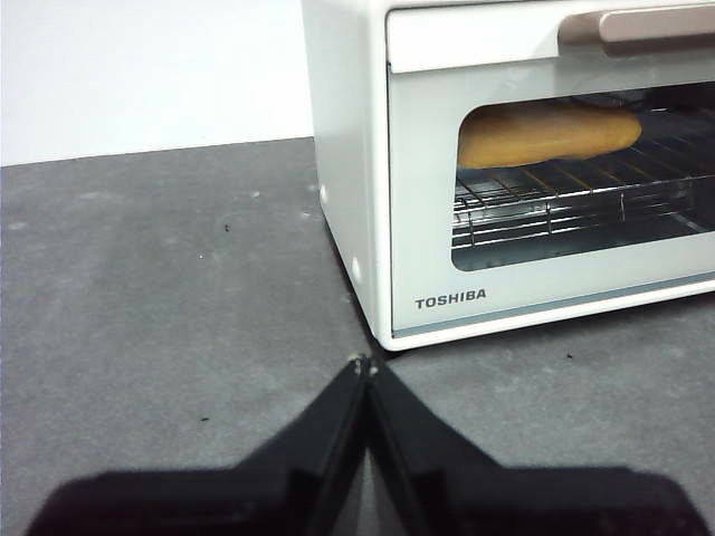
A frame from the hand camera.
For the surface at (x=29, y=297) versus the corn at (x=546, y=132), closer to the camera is the corn at (x=546, y=132).
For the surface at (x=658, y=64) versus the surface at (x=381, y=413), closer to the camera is the surface at (x=381, y=413).
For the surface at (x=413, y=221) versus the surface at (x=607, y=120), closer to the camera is the surface at (x=413, y=221).
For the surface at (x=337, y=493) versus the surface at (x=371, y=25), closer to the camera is the surface at (x=337, y=493).
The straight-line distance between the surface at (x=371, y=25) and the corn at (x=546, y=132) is 0.178 metres.
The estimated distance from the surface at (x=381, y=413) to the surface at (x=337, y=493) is 0.017 metres.
